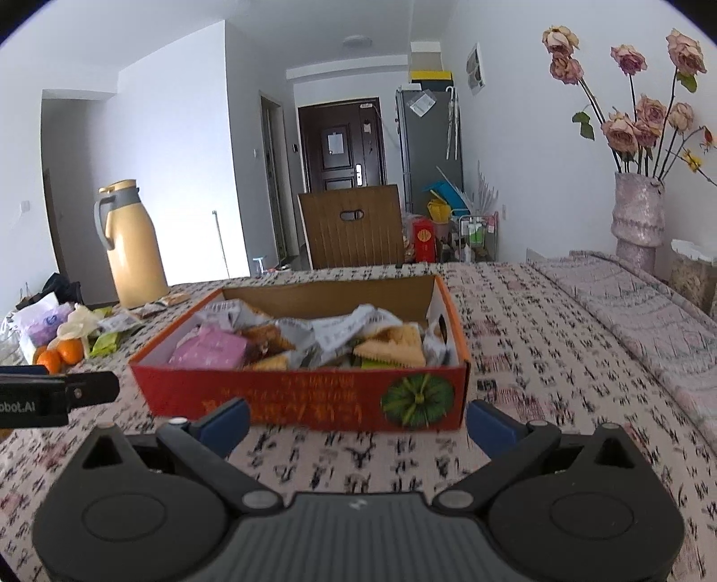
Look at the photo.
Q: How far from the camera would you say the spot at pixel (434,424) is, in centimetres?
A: Its depth is about 26.5 cm.
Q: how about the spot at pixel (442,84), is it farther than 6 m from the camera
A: nope
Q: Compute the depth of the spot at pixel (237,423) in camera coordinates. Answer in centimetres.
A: I'd estimate 11.4 cm.
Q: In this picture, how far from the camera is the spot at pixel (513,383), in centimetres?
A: 31.9 cm from the camera.
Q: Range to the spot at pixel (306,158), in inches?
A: I'd estimate 173.2 in.
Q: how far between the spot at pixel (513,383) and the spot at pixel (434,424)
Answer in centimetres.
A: Looks like 11.4 cm.
